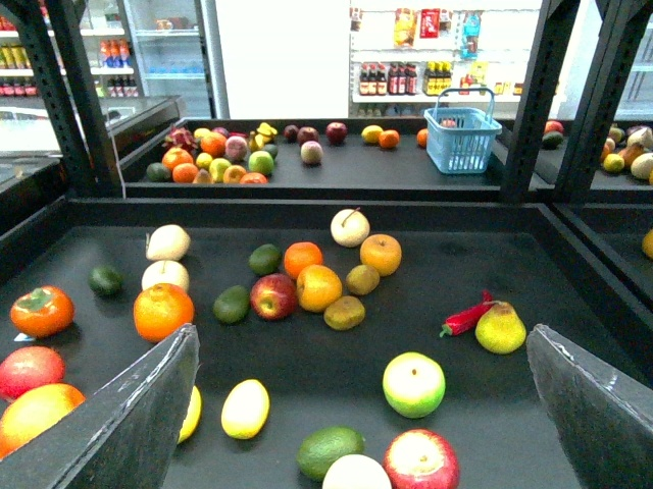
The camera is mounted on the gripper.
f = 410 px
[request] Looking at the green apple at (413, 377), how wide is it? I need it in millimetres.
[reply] 82
